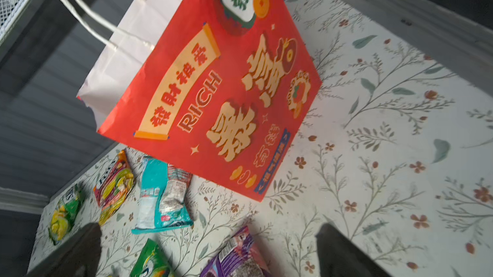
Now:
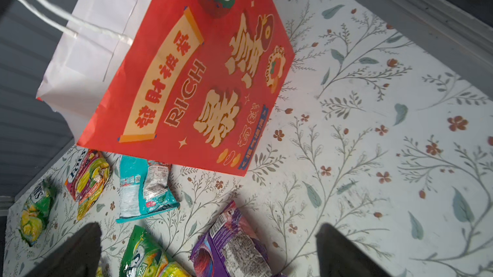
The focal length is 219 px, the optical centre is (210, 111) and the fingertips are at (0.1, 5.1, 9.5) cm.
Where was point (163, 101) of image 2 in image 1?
[177, 105]
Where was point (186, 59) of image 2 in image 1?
[202, 69]
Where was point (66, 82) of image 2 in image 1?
[102, 86]
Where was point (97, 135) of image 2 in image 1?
[116, 127]
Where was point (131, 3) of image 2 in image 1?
[165, 25]
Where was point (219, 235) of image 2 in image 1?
[227, 260]
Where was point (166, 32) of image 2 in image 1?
[185, 43]
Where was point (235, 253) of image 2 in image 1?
out of view
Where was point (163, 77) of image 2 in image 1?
[179, 83]
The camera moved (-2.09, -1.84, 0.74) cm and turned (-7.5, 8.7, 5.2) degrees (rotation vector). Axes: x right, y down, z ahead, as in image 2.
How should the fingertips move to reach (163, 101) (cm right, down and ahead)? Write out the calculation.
Match in image 1: (177, 105)
Lens distortion: small
Without the rotation = (177, 105) rotated by (7.5, -8.7, -5.2) degrees = (140, 80)
Shift in x = 140 - 163 = -23 px
Pixels from centre = 140 - 210 = -70 px
Depth = (focal length * move right - pixels from centre * move ahead) / shift = (219 * (-2.09) - (-70) * 0.74) / (-23) = (-457.71 - (-51.8)) / (-23) = -405.91 / (-23) = 17.6 cm
Right of the camera = (x - centre x) * depth / focal length = (163 - 210) * 17.6 / 219 = -3.8 cm
Down from the camera = (y - centre y) * depth / focal length = (101 - 111) * 17.6 / 219 = -0.8 cm
Offset = (right, down, depth) - fingertips = (-3.8, -0.8, 17.6) - (0.1, 5.1, 9.5) = (-3.9, -5.9, 8.1) cm
Between the fingers? no
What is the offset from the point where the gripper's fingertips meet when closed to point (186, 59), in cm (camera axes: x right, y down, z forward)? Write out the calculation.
Match in image 1: (202, 69)
Lens distortion: small
Without the rotation = (202, 69) rotated by (7.5, -8.7, -5.2) degrees = (162, 40)
Shift in x = 162 - 186 = -24 px
Pixels from centre = 162 - 210 = -48 px
Depth = (focal length * move right - pixels from centre * move ahead) / shift = (219 * (-2.09) - (-48) * 0.74) / (-24) = (-457.71 - (-35.52)) / (-24) = -422.19 / (-24) = 17.6 cm
Right of the camera: about -1.9 cm
Down from the camera: about -3.9 cm
Offset = (right, down, depth) - fingertips = (-1.9, -3.9, 17.6) - (0.1, 5.1, 9.5) = (-2.0, -9.0, 8.1) cm
Between the fingers? no
